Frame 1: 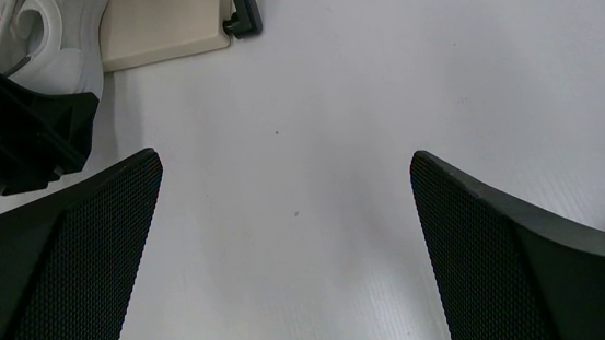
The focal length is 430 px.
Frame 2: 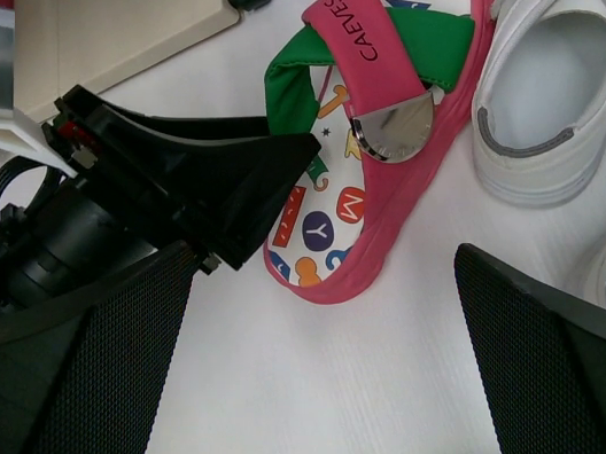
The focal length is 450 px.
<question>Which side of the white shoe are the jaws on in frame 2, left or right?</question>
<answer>left</answer>
